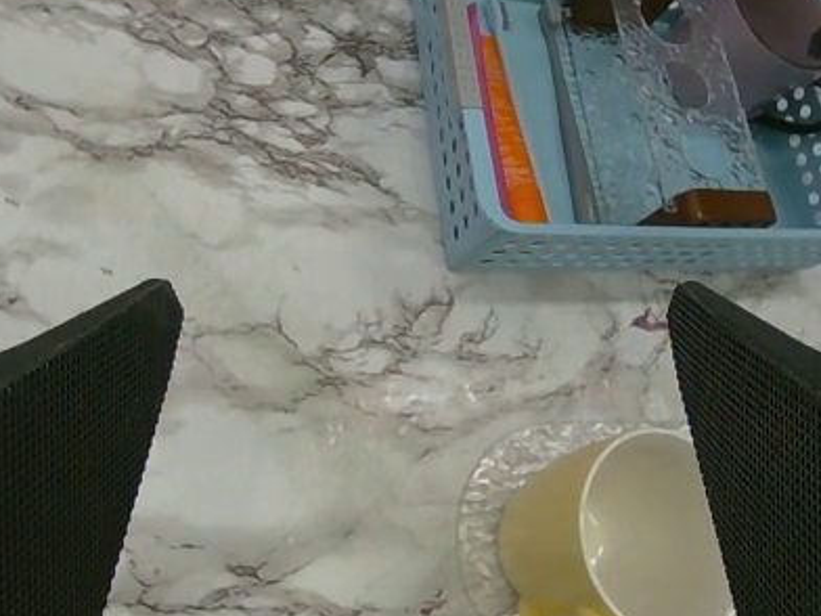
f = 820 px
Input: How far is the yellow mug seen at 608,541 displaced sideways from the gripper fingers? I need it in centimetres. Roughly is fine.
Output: 8 cm to the right, more or less.
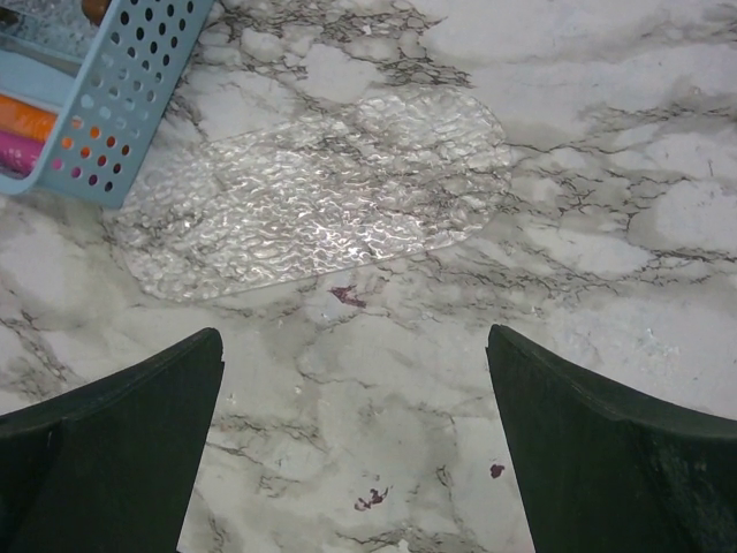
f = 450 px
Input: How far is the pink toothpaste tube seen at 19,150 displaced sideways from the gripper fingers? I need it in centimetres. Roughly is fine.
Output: 25 cm to the left, more or less.
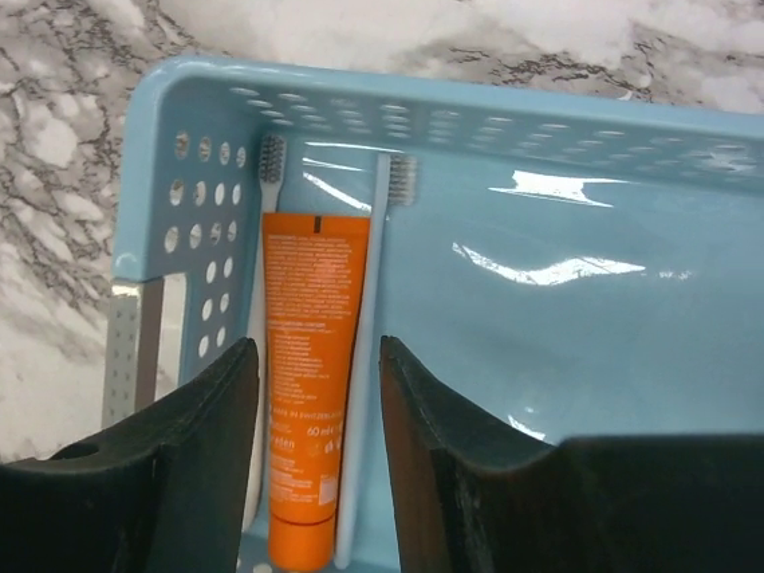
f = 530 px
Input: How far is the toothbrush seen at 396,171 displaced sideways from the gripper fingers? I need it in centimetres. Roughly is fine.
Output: 3 cm to the right, more or less.
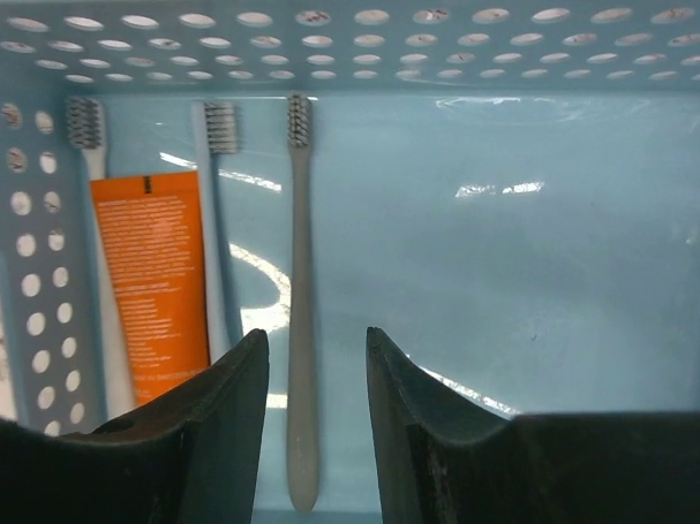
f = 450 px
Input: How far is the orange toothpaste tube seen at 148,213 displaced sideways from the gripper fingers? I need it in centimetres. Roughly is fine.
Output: 7 cm to the left, more or less.
